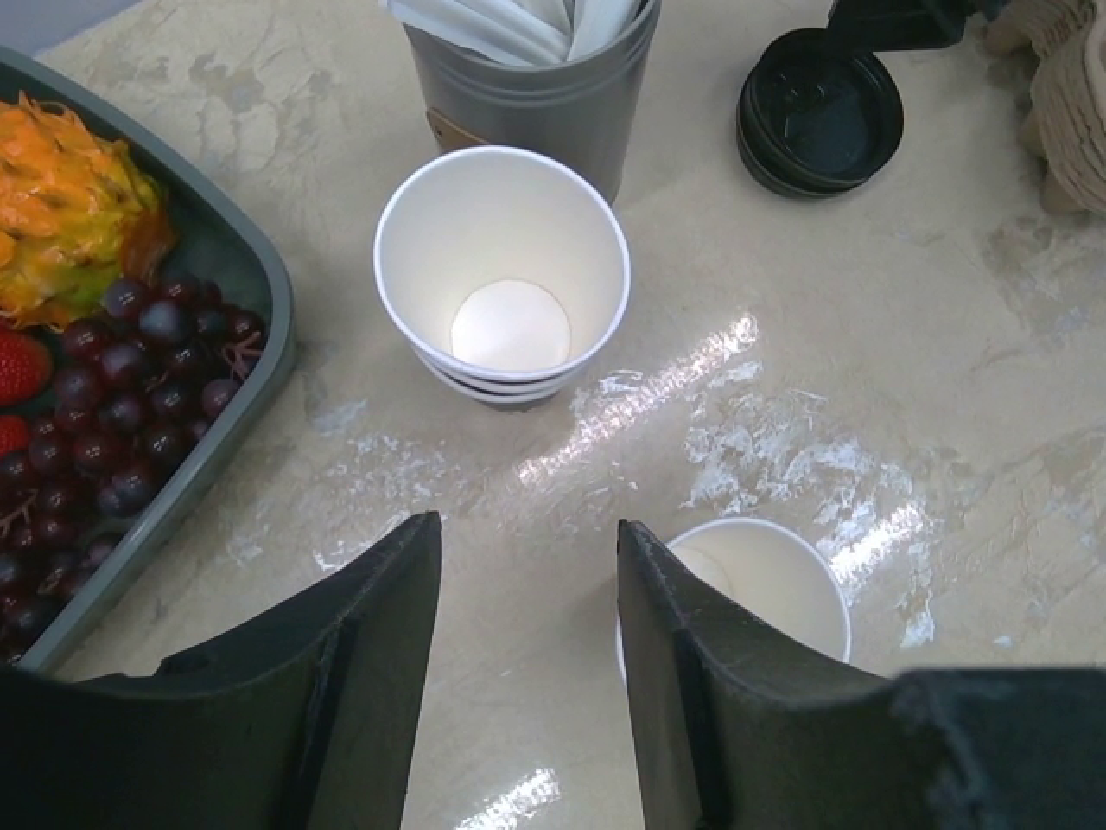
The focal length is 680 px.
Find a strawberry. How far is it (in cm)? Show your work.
Position in the image: (25, 358)
Edges: (26, 336), (26, 400)
Size in pixels = 400 − 336 = 64 px
Real size ≈ 3.2 cm
Depth = focal length × real size ÷ size in pixels = 680 × 3.2 ÷ 64 = 34.0 cm
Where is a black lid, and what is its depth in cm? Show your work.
Position in the image: (819, 111)
Edges: (745, 82), (889, 157)
Size in pixels = √((889 − 745)² + (157 − 82)²) = 162 px
Real size ≈ 9.1 cm
Depth = focal length × real size ÷ size in pixels = 680 × 9.1 ÷ 162 = 38.2 cm
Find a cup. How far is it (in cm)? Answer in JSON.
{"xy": [502, 255], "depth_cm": 31.0}
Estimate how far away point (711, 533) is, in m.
0.282
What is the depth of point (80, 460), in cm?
29.8
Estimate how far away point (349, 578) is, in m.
0.105
